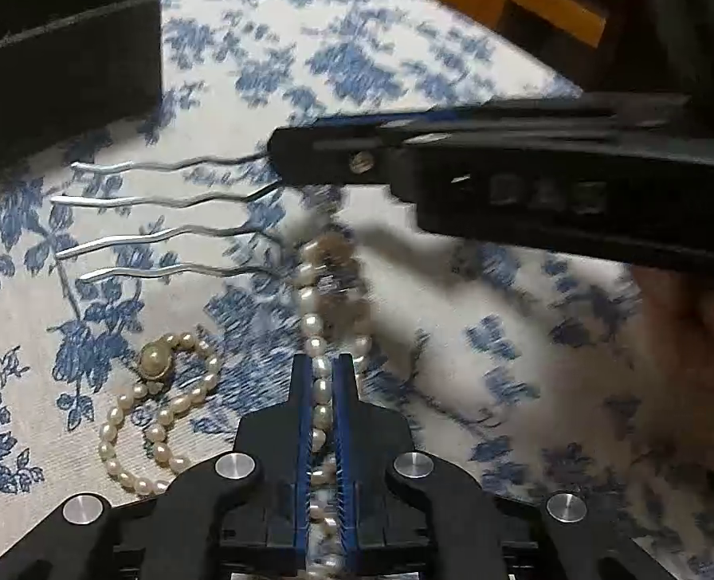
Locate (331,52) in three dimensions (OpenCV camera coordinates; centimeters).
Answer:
(-1.4, -14.1, 26.9)

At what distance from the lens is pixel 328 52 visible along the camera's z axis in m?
0.268

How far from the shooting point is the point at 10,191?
0.527ft

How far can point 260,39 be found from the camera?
0.871ft

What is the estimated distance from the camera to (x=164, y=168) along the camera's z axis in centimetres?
18.5

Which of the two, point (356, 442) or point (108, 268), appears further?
point (108, 268)

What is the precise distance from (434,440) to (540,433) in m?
0.038

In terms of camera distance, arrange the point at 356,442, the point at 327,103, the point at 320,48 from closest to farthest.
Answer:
the point at 356,442, the point at 327,103, the point at 320,48

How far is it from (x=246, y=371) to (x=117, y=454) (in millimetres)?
46

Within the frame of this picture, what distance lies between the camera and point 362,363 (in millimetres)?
152

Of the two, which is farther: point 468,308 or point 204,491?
point 468,308

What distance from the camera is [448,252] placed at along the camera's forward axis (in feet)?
0.623

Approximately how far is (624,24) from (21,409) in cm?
83.0

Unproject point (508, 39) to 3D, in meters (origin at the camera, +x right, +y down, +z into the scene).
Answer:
(0.455, -0.717, 1.247)

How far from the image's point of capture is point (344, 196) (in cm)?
19.7

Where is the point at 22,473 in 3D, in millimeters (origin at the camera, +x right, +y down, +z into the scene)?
(-92, 54, 107)

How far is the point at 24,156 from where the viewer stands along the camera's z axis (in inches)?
6.71

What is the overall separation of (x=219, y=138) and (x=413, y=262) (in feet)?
0.332

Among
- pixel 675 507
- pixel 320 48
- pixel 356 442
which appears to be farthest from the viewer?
pixel 320 48

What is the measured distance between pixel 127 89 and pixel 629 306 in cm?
24.3

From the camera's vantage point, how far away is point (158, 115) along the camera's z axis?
0.204 metres

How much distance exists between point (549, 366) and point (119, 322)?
0.487 feet

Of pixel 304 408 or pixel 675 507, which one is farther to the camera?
pixel 675 507
